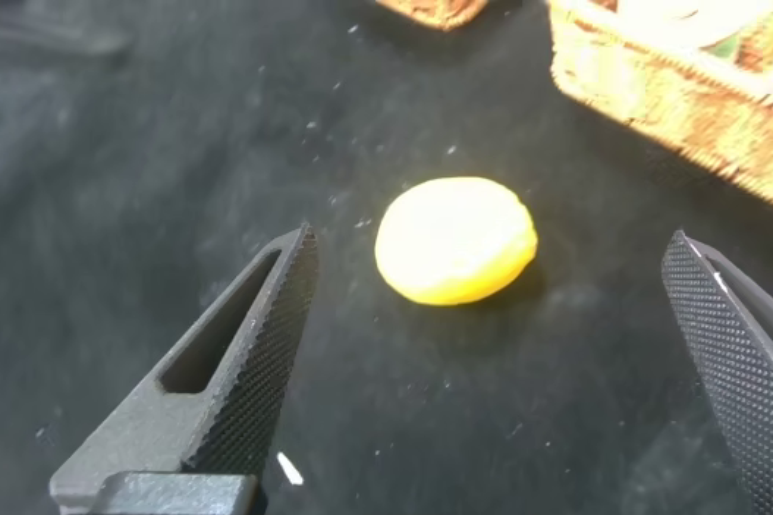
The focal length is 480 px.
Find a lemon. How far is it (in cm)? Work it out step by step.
Pixel: (456, 239)
Opposite edges: (374, 248), (537, 234)
Span in pixels = √((537 - 374)² + (248 - 234)²) = 164 px
True span ≈ 8.5 cm
Depth = focal length · true span / span in pixels = 480 · 8.5 / 164 = 24.9 cm
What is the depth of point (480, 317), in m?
0.262
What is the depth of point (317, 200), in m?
0.326
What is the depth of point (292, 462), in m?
0.264
